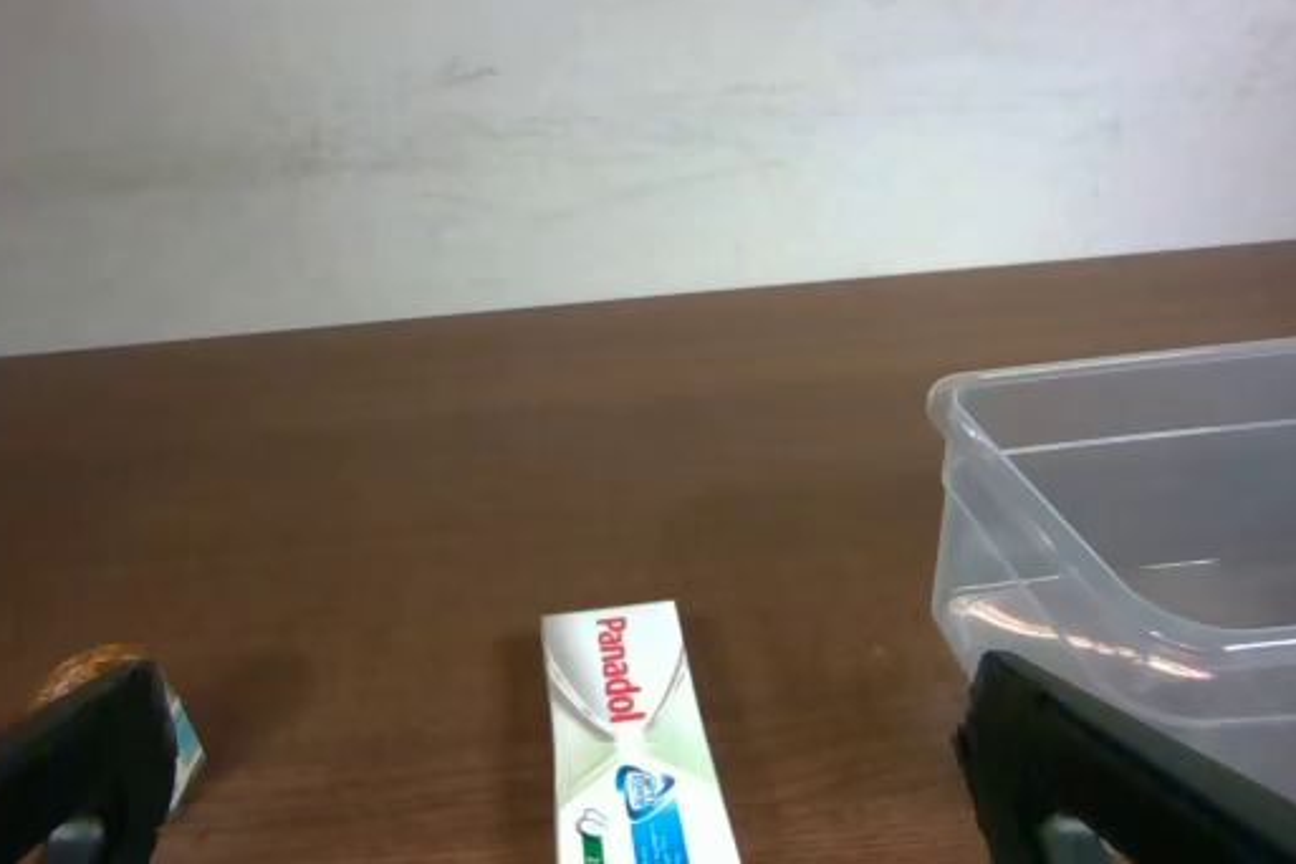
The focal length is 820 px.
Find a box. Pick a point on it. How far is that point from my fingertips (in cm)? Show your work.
Where the fingertips would meet: at (567, 702), depth ≈ 9.5 cm
Box: at (637, 784), depth ≈ 23.9 cm
Ahead = object depth - fingertip depth = 23.9 - 9.5 = 14.4 cm
Right of the fingertips ≈ 1.9 cm
Down from the fingertips ≈ 7.5 cm
Straight-line distance = √(ahead² + right² + down²) = √(14.4² + 1.9² + 7.5²) = 16.3 cm
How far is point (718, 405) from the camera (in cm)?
47.6
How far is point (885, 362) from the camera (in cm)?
50.5
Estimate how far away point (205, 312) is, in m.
0.602
